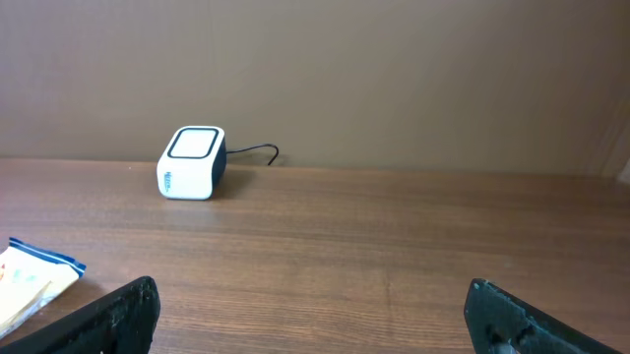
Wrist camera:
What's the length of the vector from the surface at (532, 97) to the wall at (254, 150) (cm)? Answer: approximately 51.6 cm
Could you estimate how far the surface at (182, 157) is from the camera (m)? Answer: approximately 0.508 m
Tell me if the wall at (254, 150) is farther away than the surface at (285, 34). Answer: yes
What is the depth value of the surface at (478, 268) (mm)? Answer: approximately 374 mm
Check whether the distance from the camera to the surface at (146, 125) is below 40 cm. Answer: no
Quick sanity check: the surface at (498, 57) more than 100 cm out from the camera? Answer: no
